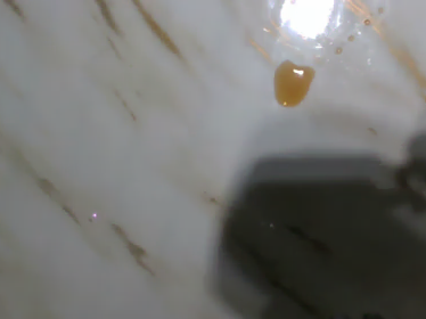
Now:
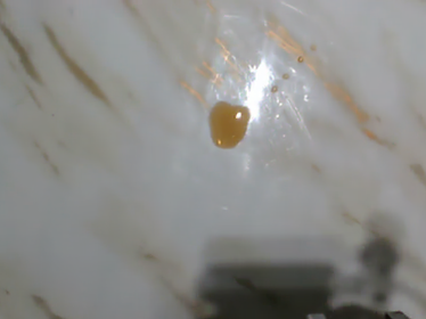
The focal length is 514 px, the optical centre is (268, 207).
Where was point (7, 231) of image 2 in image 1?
[90, 169]
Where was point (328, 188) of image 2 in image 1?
[381, 150]
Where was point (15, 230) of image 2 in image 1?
[97, 168]
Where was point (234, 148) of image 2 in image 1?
[295, 107]
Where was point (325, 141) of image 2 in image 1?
[383, 105]
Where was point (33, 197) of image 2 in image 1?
[113, 140]
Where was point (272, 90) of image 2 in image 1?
[337, 52]
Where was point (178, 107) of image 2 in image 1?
[245, 64]
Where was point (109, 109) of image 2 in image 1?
[182, 63]
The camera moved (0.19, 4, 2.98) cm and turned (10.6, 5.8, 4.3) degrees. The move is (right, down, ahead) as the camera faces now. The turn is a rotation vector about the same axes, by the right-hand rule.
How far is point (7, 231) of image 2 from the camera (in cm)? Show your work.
In image 1: (90, 169)
Lens distortion: small
With the camera's turn undone = (90, 169) rotated by (-10.6, -5.8, -4.3) degrees = (29, 281)
Parallax in y = 281 - 231 = 50 px
Pixels from centre = 281 - 207 = 74 px
Depth = (focal length * move down - pixels from centre * move ahead) / parallax = (514 * 4 - 74 * 2.98) / 50 = (2056 - 220.52) / 50 = 1835.48 / 50 = 36.7 cm
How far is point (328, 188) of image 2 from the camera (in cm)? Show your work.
In image 1: (381, 150)
Lens distortion: small
With the camera's turn undone = (381, 150) rotated by (-10.6, -5.8, -4.3) degrees = (326, 239)
Parallax in y = 239 - 188 = 51 px
Pixels from centre = 239 - 207 = 32 px
Depth = (focal length * move down - pixels from centre * move ahead) / parallax = (514 * 4 - 32 * 2.98) / 51 = (2056 - 95.36) / 51 = 1960.64 / 51 = 38.4 cm
